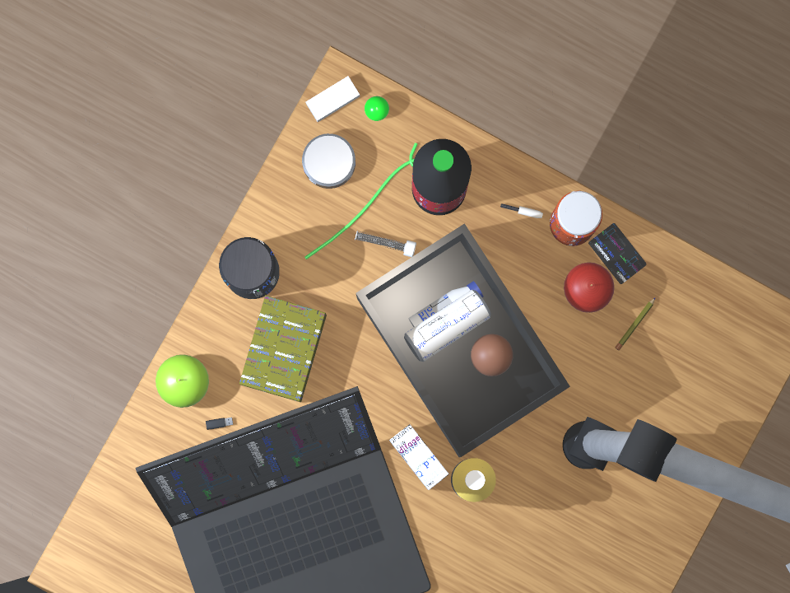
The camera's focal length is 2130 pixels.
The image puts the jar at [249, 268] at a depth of 11 feet.
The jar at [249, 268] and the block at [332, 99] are 1 foot apart.
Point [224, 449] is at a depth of 11 feet.
